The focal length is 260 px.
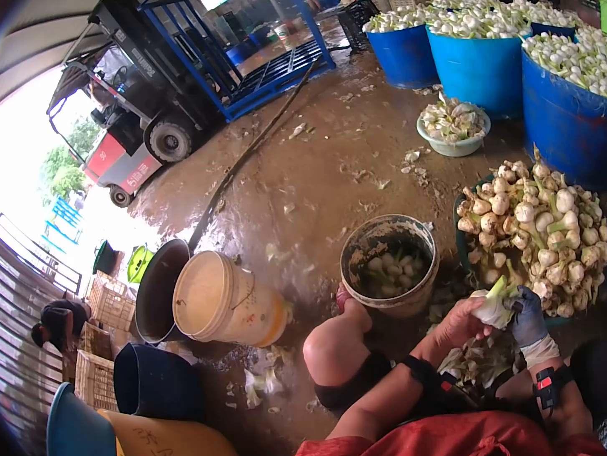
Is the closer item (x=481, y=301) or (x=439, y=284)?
(x=481, y=301)

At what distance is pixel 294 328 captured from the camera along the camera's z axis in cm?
88.4

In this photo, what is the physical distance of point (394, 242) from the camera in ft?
2.522

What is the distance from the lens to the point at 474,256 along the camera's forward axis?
1.889 ft

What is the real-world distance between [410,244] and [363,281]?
0.195 metres

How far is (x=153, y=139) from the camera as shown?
2166mm

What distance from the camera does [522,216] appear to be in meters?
0.421

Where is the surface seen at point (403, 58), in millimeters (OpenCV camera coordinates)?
(554, -1024, 1199)

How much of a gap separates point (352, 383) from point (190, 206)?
173.9 cm

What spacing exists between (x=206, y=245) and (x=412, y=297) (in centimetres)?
121.2

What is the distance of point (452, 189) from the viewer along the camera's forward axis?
0.854 meters

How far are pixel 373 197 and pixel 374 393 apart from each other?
0.832 m

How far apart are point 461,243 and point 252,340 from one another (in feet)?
2.414

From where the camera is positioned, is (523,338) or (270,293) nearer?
(523,338)

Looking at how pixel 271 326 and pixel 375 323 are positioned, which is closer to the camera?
pixel 375 323

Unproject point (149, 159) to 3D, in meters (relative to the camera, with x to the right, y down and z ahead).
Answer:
(-1.717, -0.728, 2.355)

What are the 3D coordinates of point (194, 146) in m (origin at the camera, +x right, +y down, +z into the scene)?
(-1.147, -0.812, 2.364)

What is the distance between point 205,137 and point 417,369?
2558 mm

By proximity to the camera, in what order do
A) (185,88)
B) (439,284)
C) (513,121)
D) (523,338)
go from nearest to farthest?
(523,338), (439,284), (513,121), (185,88)

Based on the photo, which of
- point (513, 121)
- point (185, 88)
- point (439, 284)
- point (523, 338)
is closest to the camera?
point (523, 338)

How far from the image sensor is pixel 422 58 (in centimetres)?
115.8

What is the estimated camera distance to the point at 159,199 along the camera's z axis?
7.378 ft

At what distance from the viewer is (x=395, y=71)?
1.325 metres
